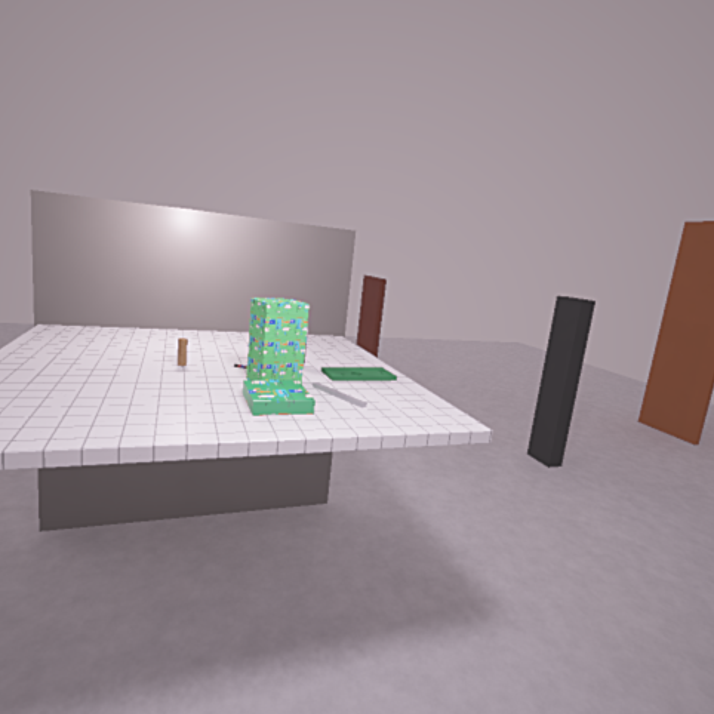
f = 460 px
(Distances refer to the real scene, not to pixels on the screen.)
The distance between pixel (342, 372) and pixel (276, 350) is 23.8 centimetres.
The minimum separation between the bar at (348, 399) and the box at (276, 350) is 2.9 centimetres.
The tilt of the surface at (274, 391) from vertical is 90°.
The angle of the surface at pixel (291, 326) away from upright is 0°.
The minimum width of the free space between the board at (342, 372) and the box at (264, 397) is 14.7 centimetres.
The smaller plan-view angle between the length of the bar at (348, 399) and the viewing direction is 47°.
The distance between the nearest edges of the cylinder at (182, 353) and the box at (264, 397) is 25.8 centimetres.
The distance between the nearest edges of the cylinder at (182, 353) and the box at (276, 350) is 18.3 centimetres.
